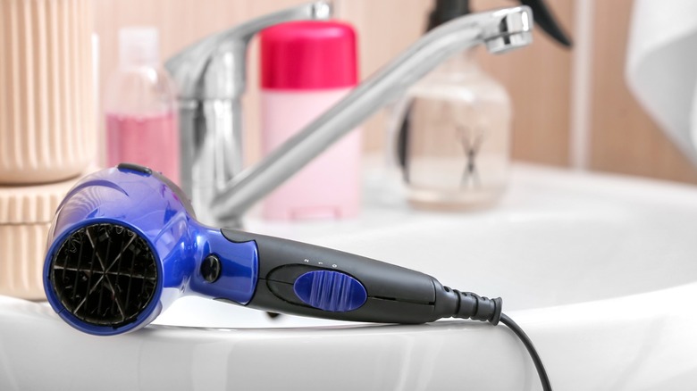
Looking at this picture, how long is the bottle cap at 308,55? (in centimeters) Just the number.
6.4
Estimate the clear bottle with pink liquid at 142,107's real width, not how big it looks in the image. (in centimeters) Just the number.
4.6
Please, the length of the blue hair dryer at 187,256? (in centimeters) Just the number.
21.7
